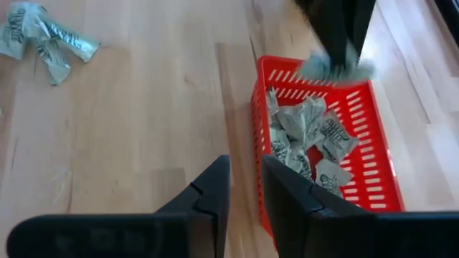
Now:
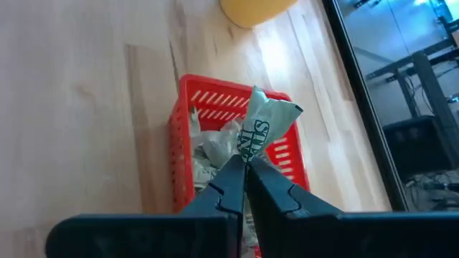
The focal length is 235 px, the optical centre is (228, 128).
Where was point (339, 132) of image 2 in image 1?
[444, 113]
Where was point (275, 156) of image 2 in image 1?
[353, 129]
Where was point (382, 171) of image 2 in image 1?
out of view
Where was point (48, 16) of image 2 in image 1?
[165, 30]
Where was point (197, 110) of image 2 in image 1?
[275, 89]
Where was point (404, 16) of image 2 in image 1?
out of view
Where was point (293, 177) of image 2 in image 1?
[372, 148]
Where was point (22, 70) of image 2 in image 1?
[152, 68]
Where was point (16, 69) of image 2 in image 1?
[149, 67]
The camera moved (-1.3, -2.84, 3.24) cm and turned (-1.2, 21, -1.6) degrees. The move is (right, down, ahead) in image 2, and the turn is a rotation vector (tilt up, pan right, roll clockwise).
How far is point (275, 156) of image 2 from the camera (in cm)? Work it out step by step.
Same point in image 1: (353, 129)
Lens distortion: small
Corrected for the turn = (353, 129) rotated by (1.2, -21, 1.6) degrees = (257, 126)
Disparity in y = 126 − 156 = -30 px
Pixels from centre = 126 − 128 = -2 px
Depth = (focal length × move down − pixels from centre × move ahead) / disparity = (235 × (-2.84) − (-2) × 3.24) / (-30) = (-667.4 − (-6.48)) / (-30) = -660.92 / (-30) = 22.0 cm
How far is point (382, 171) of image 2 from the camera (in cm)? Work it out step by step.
Same point in image 1: out of view, so can't triangulate
Depth ≈ 40.5 cm
